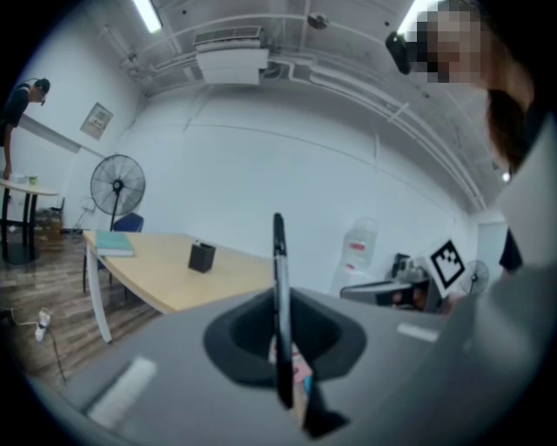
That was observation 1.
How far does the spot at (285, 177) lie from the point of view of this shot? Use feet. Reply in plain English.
Along the camera's viewing axis, the spot at (285, 177) is 4.3 feet out.
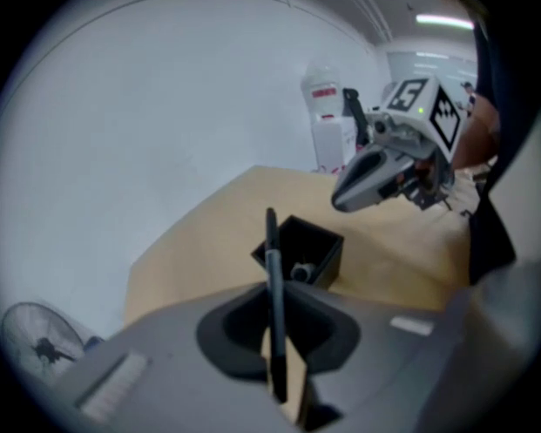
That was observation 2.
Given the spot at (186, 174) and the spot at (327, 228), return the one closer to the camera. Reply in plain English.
From the camera's viewpoint, the closer of the spot at (186, 174) and the spot at (327, 228) is the spot at (327, 228).
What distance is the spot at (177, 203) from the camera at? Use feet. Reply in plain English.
From the viewpoint of this photo, the spot at (177, 203) is 2.0 feet away.
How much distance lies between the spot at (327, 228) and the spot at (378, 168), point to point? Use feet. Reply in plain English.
The 3D distance between the spot at (327, 228) and the spot at (378, 168) comes to 0.6 feet.
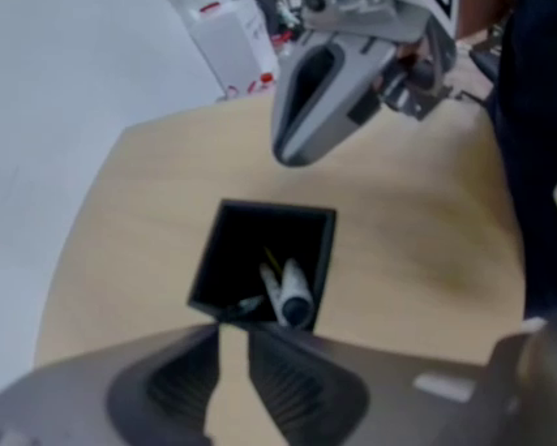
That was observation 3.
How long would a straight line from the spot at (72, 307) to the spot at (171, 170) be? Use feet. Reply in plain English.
A string stretched from the spot at (72, 307) to the spot at (171, 170) would measure 1.4 feet.
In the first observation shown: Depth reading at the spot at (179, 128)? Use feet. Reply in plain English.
The spot at (179, 128) lies at roughly 4.4 feet from the camera.
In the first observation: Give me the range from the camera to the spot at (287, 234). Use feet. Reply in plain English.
From the lens, the spot at (287, 234) is about 4.2 feet away.
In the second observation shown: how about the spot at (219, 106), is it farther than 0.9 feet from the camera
Yes
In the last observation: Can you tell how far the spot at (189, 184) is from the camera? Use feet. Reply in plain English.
Measured from the camera, the spot at (189, 184) is 1.1 feet away.
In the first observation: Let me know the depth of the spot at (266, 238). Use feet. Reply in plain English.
The camera sees the spot at (266, 238) at a depth of 4.2 feet.
